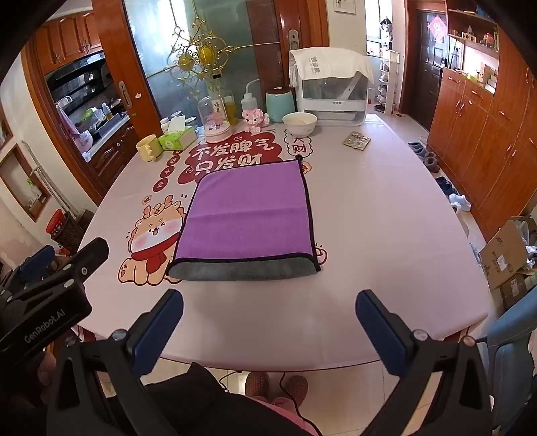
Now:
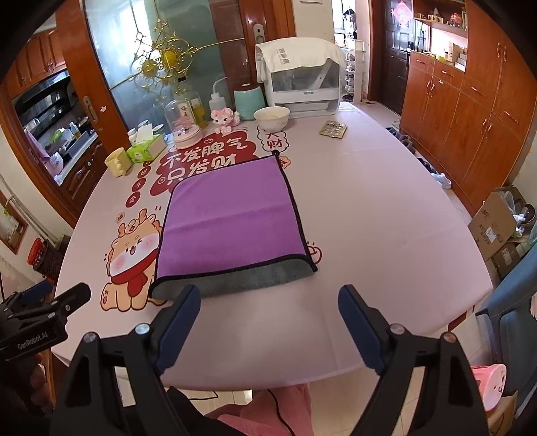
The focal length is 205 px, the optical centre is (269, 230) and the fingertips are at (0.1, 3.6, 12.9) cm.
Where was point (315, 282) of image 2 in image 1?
[317, 281]
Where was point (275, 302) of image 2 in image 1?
[278, 293]
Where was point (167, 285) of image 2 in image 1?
[184, 266]
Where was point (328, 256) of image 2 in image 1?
[333, 259]
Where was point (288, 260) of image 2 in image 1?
[295, 258]
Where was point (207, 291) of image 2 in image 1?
[218, 276]
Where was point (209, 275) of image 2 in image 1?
[222, 262]
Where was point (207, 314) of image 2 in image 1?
[216, 297]
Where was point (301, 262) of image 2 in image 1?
[306, 261]
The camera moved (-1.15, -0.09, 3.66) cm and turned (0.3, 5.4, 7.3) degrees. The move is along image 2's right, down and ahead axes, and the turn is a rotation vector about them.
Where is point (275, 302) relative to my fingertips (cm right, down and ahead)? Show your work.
Match in image 1: (278, 293)
Lens distortion: small
Without the rotation = (278, 293) rotated by (-0.3, -5.4, -7.3) degrees = (267, 294)
Disparity in x = 267 − 275 = -8 px, too small to triangulate
Estimated depth ≈ 30.5 cm
Right of the camera ≈ 0.9 cm
Down from the camera ≈ 11.1 cm
Offset = (right, down, depth) − fingertips = (0.9, 11.1, 30.5) − (0.1, 3.6, 12.9) = (0.8, 7.5, 17.6) cm
Would closing now pinch that exact spot? no
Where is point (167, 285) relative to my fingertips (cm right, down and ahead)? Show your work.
Match in image 1: (184, 266)
Lens distortion: too large to triangulate
Estimated depth ≈ 31.9 cm
Right of the camera ≈ -17.8 cm
Down from the camera ≈ 9.6 cm
Offset = (right, down, depth) − fingertips = (-17.8, 9.6, 31.9) − (0.1, 3.6, 12.9) = (-17.9, 6.0, 19.0) cm
Would closing now pinch that exact spot? no
